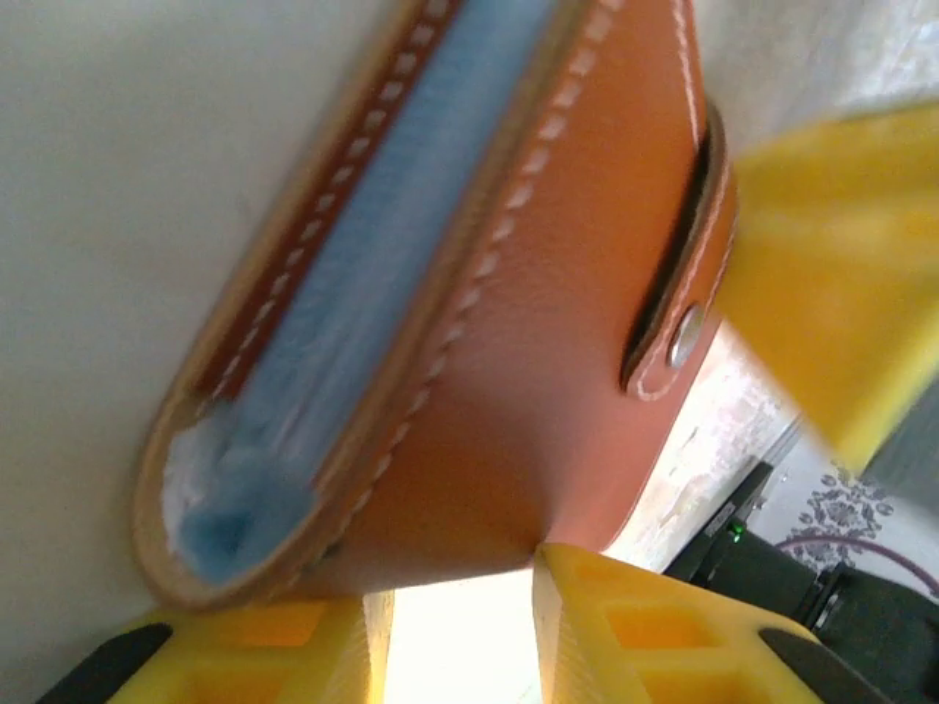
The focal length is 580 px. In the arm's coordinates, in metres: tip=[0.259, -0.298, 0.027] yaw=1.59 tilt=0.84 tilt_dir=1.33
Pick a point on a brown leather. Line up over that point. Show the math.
Brown leather: at (493, 440)
Spot straight below the gripper: (410, 522)
Offset right in the image ≈ 0.000 m
Offset up in the image ≈ 0.032 m
Image right, in the arm's axes = (cos(yaw), sin(yaw)) = (cos(1.59), sin(1.59)) = (-0.019, 1.000)
Image up, in the arm's axes = (-sin(yaw), cos(yaw)) = (-1.000, -0.019)
Move = offset right × image right + offset up × image up = 0.000 × (-0.019, 1.000) + 0.032 × (-1.000, -0.019) = (-0.032, -0.001) m
Goal = tip + move = (0.259, -0.298) + (-0.032, -0.001) = (0.227, -0.299) m
Distance to move = √((-0.032)² + (-0.001)²) = 0.032 m
Lined up before moving (within 0.02 m)? 0.032 ≥ 0.02, so no
